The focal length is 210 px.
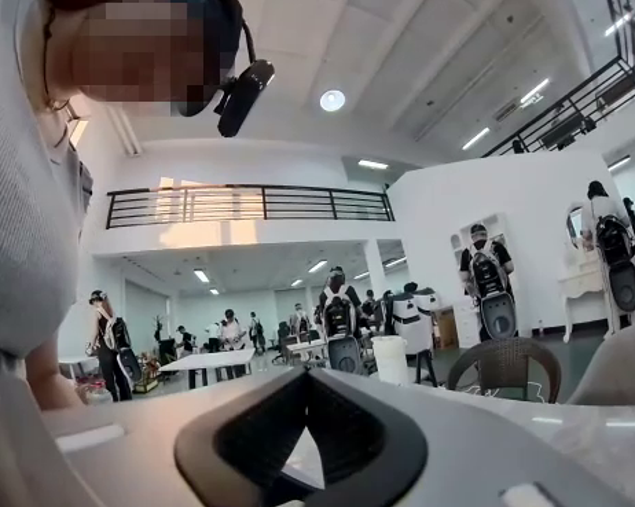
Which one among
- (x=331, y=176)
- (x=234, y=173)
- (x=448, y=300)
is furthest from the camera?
(x=331, y=176)

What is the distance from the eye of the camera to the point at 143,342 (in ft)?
12.530

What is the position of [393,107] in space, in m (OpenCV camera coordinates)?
(2.190, -4.183, 5.145)

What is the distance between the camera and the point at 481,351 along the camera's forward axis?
2.903 ft

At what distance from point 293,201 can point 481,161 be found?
347.4 cm

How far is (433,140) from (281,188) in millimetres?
5795

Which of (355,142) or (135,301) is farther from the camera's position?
(355,142)

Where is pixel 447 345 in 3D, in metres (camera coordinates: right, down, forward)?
(2.190, 1.518, 2.985)

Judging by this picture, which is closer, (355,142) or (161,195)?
(161,195)

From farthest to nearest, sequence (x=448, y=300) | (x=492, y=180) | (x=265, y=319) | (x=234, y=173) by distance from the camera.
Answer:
(x=265, y=319) → (x=234, y=173) → (x=448, y=300) → (x=492, y=180)

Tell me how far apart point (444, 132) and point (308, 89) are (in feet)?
15.311

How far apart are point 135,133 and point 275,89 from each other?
331.4 centimetres

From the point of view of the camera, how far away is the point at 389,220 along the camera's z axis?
4.815 m

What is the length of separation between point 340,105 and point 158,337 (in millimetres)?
6879

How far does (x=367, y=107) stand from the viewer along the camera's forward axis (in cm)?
512.2

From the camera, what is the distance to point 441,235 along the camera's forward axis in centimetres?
347.1

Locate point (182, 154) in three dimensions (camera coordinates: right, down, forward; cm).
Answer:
(-281.8, -211.7, 368.7)

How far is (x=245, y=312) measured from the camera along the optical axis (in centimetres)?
601.0

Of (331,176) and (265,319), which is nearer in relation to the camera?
(331,176)

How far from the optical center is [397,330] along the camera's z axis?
2.878m

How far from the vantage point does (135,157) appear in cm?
331.8

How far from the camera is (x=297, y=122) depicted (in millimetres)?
4709

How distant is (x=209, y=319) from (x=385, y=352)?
250.84 inches
